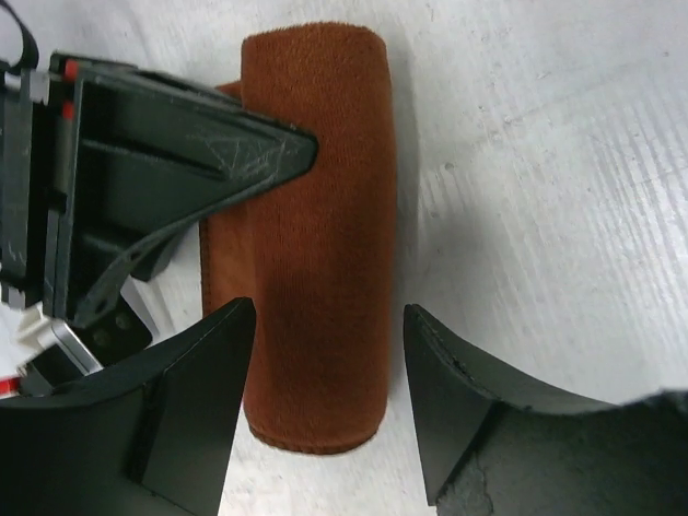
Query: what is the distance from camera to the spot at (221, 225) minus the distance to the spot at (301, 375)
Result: Roughly 0.033 m.
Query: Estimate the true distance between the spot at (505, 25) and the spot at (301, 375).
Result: Roughly 0.153 m.
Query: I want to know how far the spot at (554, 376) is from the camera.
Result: Roughly 0.173 m.
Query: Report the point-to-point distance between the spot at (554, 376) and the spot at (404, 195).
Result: Roughly 0.096 m.
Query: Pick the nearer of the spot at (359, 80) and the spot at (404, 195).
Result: The spot at (359, 80).
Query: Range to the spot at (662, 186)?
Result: Roughly 0.150 m.
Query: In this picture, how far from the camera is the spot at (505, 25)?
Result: Roughly 0.162 m.
